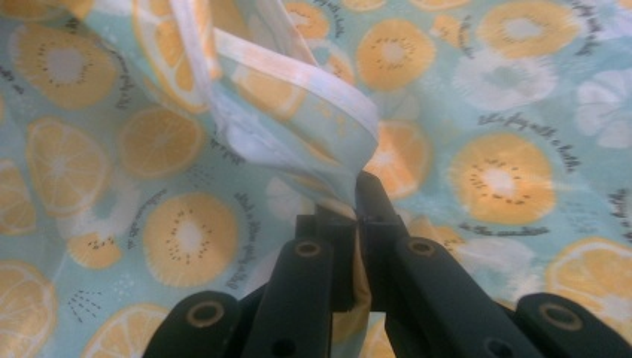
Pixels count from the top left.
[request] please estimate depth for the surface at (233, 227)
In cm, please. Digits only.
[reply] 16.0
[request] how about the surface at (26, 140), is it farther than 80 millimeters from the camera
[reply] yes
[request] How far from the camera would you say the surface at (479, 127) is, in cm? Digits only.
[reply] 17.2
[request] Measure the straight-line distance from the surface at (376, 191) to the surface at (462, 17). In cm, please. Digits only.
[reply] 16.7
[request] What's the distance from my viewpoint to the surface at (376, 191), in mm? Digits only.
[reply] 95
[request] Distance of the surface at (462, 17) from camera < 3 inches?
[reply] no
